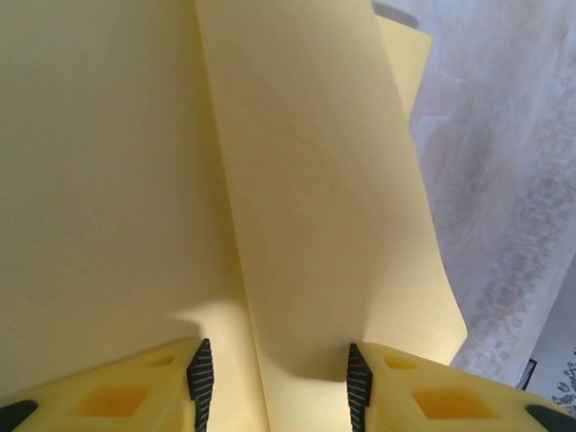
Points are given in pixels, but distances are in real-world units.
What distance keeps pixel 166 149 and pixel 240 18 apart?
0.026 meters

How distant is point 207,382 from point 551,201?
31.0 centimetres

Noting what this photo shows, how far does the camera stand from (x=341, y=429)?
0.376 ft

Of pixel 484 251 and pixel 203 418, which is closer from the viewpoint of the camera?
pixel 203 418

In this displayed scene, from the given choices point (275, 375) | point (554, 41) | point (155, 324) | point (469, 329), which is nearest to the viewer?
point (155, 324)

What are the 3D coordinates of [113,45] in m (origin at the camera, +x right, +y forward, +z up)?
(-0.025, 0.059, 0.025)

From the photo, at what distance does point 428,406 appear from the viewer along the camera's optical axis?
73 mm

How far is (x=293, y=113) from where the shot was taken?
8.5cm

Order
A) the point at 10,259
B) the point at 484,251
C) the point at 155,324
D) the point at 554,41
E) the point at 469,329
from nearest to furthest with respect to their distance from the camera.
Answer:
1. the point at 10,259
2. the point at 155,324
3. the point at 554,41
4. the point at 484,251
5. the point at 469,329

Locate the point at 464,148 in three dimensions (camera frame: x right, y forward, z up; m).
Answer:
(0.068, 0.161, 0.026)

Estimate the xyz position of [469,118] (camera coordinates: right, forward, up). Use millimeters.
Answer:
(68, 156, 36)

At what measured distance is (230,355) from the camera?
0.337 feet

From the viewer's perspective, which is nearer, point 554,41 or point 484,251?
point 554,41

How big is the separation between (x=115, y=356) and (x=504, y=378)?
1.610 feet

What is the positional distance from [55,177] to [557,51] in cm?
23.0

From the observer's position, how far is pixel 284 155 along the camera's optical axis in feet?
0.284

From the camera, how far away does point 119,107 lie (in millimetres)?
62

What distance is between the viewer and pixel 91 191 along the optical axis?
0.210 ft

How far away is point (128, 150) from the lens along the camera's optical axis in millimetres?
66

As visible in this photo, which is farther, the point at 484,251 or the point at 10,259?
the point at 484,251

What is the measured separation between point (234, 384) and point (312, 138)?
66mm

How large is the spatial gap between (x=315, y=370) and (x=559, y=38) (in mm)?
197

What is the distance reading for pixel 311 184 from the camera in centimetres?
9.2
